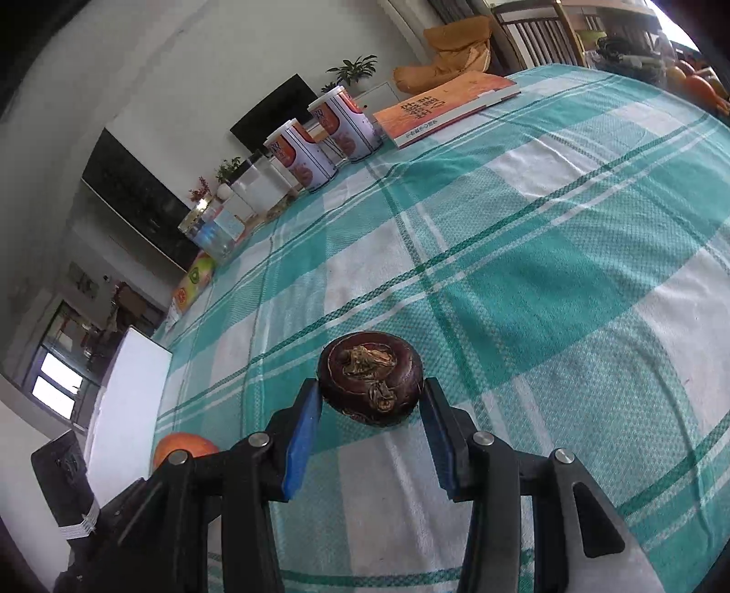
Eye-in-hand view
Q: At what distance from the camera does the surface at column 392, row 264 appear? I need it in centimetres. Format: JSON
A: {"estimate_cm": 20.3}
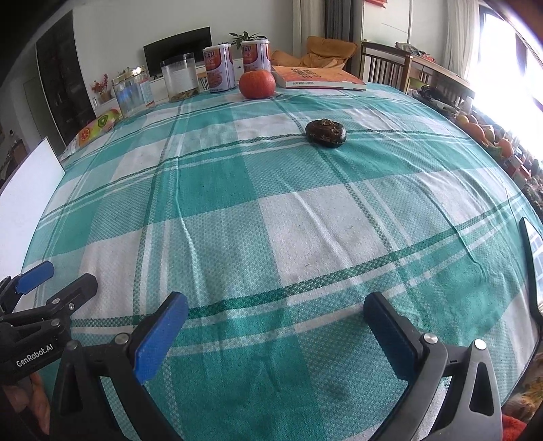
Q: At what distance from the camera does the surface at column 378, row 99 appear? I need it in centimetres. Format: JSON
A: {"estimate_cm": 34.7}
